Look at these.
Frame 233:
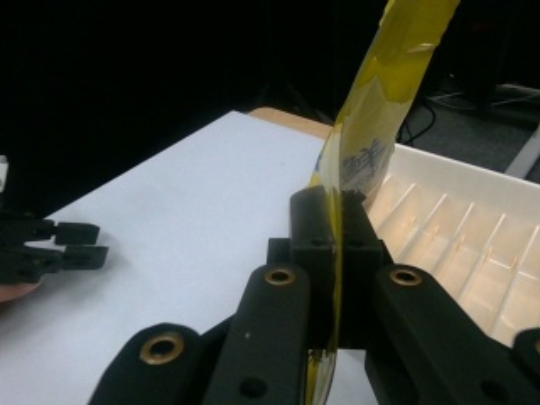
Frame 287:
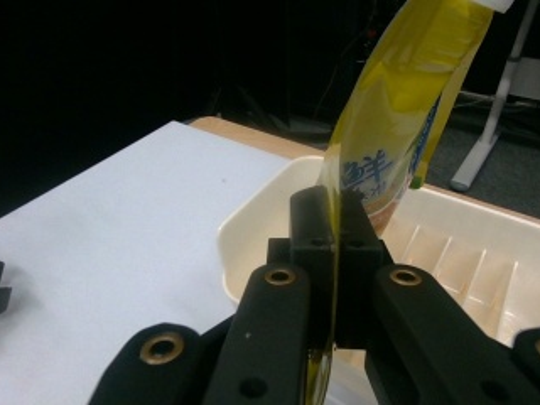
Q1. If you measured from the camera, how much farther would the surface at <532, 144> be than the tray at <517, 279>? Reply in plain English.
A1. That's about 136.9 centimeters.

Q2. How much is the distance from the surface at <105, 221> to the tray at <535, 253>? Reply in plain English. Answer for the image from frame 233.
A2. 45.1 centimeters or so.

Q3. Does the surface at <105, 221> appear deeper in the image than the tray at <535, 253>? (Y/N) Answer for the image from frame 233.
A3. Y

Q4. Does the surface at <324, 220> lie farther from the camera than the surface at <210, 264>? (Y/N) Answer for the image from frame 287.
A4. N

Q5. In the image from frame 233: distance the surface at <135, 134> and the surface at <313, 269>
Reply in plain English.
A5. Looks like 116.8 centimeters.

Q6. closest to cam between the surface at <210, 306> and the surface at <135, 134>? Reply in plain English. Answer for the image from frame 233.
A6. The nearer one is the surface at <210, 306>.

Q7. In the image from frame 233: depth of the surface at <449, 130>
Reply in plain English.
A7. Estimated at 175.0 centimeters.

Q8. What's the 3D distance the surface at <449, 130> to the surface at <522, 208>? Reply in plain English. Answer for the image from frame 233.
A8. approx 164.5 centimeters

